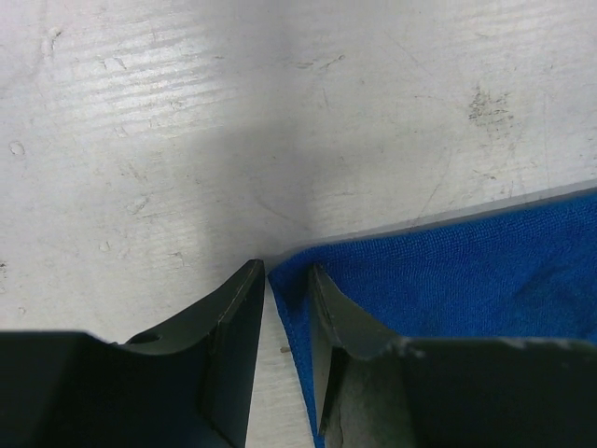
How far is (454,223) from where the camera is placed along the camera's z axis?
15.6 cm

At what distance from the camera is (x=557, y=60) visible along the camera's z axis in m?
0.133

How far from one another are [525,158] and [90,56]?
16.4 centimetres

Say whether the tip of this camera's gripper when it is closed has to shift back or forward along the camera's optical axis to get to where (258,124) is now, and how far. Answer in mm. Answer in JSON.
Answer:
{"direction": "back", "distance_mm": 19}

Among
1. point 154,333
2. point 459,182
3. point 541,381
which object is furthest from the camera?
point 459,182

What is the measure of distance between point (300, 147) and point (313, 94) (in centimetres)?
1.9

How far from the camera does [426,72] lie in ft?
0.425

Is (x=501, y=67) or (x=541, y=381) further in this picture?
(x=501, y=67)

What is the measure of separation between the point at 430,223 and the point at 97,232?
133mm

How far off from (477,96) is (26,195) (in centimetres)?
16.8

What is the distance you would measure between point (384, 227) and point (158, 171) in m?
0.091

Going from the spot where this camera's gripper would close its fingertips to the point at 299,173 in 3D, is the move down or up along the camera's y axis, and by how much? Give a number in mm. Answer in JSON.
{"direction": "up", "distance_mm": 38}

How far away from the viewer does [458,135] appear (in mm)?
140

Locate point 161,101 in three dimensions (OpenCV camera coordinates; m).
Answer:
(-0.046, -0.043, 0.123)

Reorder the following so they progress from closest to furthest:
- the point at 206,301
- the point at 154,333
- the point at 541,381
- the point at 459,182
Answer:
1. the point at 541,381
2. the point at 154,333
3. the point at 206,301
4. the point at 459,182

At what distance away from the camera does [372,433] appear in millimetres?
37

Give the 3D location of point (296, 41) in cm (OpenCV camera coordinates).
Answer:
(0.0, -6.2, 12.1)

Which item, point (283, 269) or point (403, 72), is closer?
point (403, 72)

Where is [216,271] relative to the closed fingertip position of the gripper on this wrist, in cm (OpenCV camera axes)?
(-2.8, 0.1, 0.2)

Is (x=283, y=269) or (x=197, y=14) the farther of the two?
(x=283, y=269)

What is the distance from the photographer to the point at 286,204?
0.144 meters

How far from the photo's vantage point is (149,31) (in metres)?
0.115

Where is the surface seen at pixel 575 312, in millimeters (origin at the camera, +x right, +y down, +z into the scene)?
(137, 41, 178)

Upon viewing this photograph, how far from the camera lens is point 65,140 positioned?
0.409 feet

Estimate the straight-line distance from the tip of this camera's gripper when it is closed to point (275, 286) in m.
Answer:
0.009

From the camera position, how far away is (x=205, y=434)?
2.79 inches

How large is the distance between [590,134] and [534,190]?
0.029 metres
